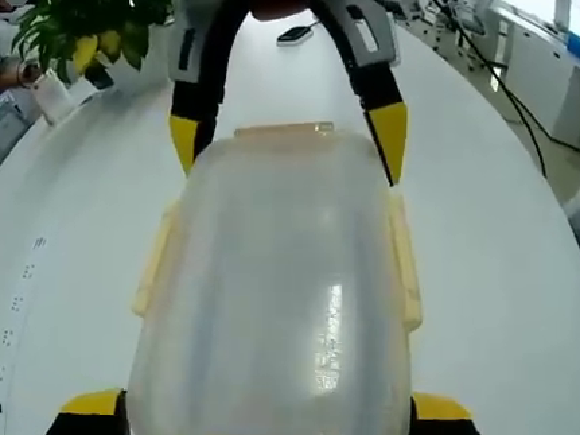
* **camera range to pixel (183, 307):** 10.3 cm
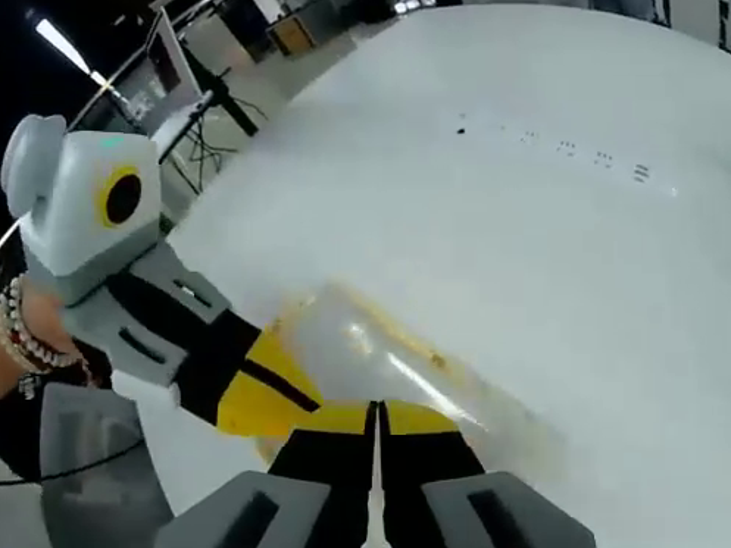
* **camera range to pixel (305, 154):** 46.2 cm
